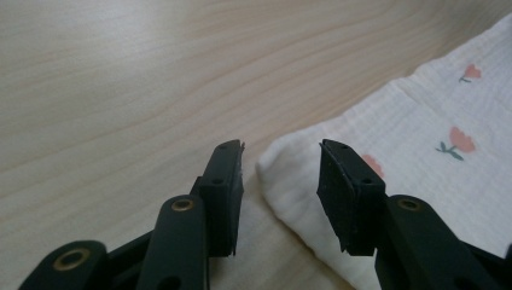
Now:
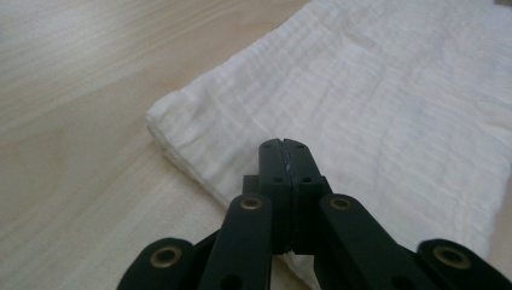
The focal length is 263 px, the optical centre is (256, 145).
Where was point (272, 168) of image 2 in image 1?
on the gripper
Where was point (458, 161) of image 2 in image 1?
out of view
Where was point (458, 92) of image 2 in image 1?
out of view
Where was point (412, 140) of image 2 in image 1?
out of view
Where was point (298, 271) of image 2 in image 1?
moved
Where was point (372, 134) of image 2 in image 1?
out of view
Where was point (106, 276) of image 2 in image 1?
out of view
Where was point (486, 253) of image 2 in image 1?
out of view
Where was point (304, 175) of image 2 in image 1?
on the gripper
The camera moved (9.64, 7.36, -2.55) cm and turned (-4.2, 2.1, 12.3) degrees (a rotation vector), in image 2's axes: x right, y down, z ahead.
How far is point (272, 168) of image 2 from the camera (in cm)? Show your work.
Same point in image 1: it moves with the camera, so can't triangulate
Depth by eye: about 8.1 cm
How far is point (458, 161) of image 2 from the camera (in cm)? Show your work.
Same point in image 1: out of view, so can't triangulate
Depth by eye: about 12.2 cm
